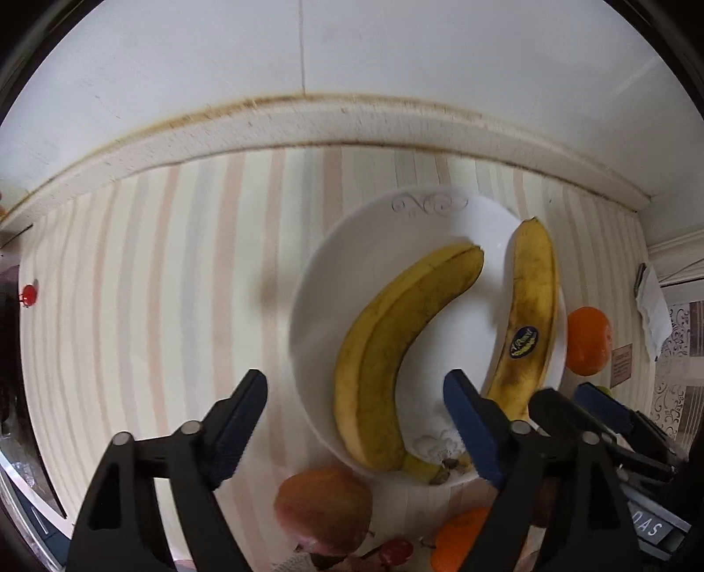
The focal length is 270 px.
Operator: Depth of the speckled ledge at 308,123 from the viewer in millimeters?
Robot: Approx. 172 mm.
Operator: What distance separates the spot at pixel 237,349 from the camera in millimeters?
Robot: Approx. 174 mm.
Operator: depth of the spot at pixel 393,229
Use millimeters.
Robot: Approx. 177 mm.
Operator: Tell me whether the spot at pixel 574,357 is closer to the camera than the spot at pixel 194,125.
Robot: No.
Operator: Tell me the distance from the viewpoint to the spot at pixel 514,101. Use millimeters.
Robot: Approx. 144 mm.
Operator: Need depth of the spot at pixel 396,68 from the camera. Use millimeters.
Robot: Approx. 132 mm.
